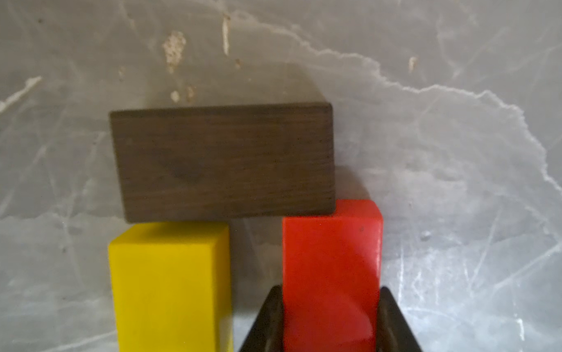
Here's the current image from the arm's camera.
Seen from the camera, the brown block near (222, 161) lies at a depth of 0.080 meters.
Measured point to point, the brown block near (222, 161) and the red block near (331, 245) are 0.038 meters apart.
The camera is separated from the spot at (122, 69) by 0.090 meters.
The distance from the spot at (122, 69) to the yellow block near (170, 292) is 0.064 meters.
The camera is separated from the red block near (331, 245) by 0.081 meters.
The distance between the lens and the yellow block near (170, 292) is 0.090 meters.
